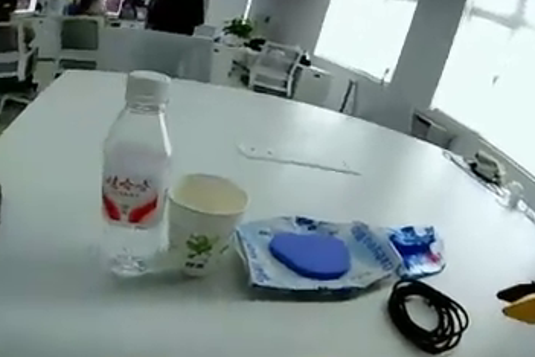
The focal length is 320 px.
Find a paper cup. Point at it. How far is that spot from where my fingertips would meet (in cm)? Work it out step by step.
Where the fingertips would meet: pixel (226, 352), depth ≈ 12.4 cm
Paper cup: pixel (205, 244), depth ≈ 27.8 cm
Forward = object depth - fingertip depth = 27.8 - 12.4 = 15.4 cm
Right of the fingertips ≈ -2.2 cm
Down from the fingertips ≈ -3.6 cm
Distance = √(forward² + right² + down²) = √(15.4² + (-2.2)² + (-3.6)²) = 16.0 cm
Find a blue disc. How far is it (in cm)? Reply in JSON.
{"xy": [317, 257], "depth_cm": 36.2}
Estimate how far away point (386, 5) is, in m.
2.870
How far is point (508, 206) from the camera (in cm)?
100.5
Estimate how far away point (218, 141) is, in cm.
61.0
